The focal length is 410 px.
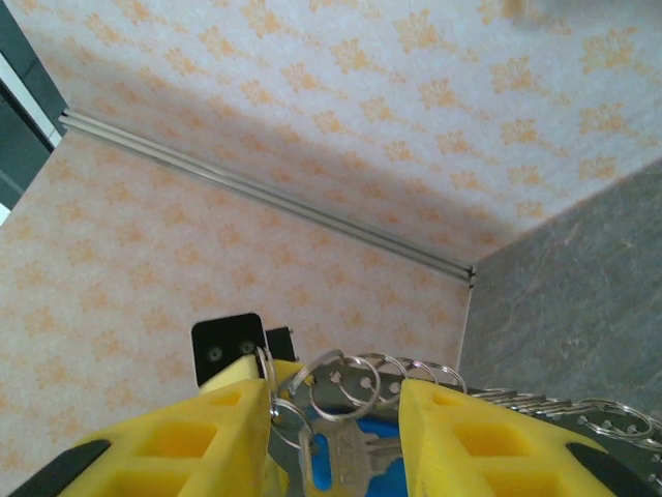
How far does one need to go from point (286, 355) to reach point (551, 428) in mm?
188

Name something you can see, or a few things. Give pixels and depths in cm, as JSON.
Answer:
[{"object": "blue-headed key", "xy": [347, 458], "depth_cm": 13.8}]

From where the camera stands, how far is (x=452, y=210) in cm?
76.4

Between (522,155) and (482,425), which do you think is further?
(522,155)

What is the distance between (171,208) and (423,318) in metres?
0.60

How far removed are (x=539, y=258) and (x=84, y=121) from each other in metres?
0.93

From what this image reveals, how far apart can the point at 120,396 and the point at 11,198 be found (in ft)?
8.19

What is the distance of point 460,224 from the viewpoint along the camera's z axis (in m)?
0.80

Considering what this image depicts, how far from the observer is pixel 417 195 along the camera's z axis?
29.68 inches

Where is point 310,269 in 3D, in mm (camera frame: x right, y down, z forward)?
(-53, 54, 883)

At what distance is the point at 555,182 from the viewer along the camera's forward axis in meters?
0.61

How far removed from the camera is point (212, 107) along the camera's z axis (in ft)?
2.31

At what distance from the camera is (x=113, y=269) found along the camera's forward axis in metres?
0.79

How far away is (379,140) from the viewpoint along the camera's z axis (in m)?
0.65

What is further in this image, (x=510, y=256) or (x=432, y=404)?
(x=510, y=256)

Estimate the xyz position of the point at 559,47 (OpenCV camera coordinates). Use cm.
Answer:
(23.8, -21.0, 42.5)

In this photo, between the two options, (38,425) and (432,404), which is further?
(38,425)

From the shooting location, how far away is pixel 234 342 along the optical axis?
0.765 feet
